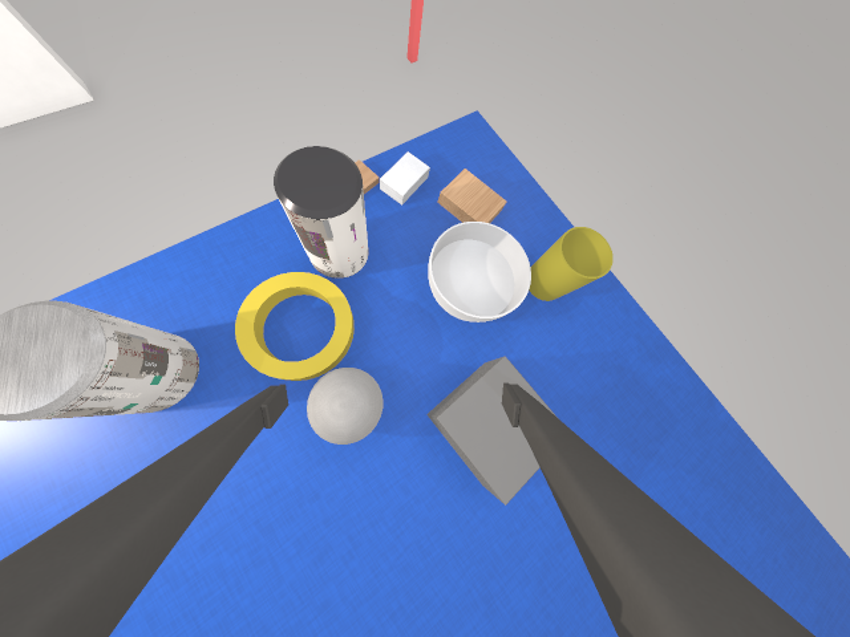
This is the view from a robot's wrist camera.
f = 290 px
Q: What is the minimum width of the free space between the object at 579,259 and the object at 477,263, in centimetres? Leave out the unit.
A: 1.0
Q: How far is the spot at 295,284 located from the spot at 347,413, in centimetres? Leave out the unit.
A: 14.5
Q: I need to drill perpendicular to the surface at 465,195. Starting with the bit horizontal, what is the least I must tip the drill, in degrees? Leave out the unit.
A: 90
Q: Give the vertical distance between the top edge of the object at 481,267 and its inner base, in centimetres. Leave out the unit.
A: 3.0
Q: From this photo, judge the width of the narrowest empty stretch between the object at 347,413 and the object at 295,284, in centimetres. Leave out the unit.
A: 0.8
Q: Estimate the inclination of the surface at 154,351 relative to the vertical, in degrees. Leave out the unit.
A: 0
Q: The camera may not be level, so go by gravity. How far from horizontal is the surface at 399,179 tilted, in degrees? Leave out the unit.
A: 0
